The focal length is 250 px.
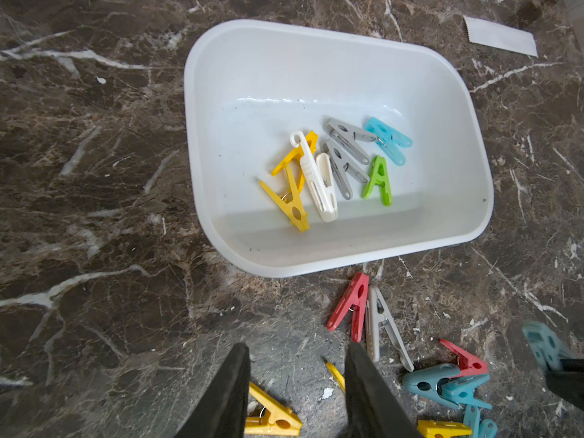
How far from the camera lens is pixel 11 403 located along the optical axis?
0.150 m

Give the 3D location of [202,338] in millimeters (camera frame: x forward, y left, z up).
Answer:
(185, 67, -84)

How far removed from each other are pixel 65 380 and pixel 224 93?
219mm

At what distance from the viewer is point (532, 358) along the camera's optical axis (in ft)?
0.918

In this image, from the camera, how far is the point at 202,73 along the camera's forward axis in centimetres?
16.2

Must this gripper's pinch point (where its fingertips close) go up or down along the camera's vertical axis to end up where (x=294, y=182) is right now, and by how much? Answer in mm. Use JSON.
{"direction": "up", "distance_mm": 79}

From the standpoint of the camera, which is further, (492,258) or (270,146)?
(492,258)

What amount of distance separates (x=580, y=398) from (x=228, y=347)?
10.04 inches

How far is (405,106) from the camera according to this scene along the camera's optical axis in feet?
0.864

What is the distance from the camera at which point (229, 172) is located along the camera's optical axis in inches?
8.25

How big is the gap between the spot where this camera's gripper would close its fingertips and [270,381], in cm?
12.2

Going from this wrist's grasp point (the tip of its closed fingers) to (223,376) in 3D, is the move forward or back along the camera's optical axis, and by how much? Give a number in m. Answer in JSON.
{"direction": "back", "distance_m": 0.019}

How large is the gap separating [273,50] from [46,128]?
0.565 ft

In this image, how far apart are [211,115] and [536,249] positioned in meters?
0.417

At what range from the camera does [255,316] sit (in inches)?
7.83

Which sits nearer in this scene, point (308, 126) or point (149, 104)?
point (149, 104)

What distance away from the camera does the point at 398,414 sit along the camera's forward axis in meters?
0.063

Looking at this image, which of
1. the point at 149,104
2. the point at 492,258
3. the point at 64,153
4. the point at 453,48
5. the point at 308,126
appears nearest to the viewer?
the point at 64,153

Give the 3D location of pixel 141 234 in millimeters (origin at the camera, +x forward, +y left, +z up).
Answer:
(185, 112, -11)

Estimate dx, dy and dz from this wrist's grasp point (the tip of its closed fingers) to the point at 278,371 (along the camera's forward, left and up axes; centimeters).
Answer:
(10.2, 1.3, -6.4)

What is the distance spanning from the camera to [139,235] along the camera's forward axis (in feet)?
0.605

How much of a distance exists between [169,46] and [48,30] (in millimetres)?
83

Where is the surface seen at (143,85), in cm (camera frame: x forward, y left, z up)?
(20.4, 12.1, 10.3)

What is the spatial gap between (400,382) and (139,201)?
26.9 centimetres

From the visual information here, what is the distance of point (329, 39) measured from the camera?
7.33 inches

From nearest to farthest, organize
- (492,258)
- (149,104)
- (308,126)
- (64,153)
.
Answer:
(64,153) < (149,104) < (308,126) < (492,258)
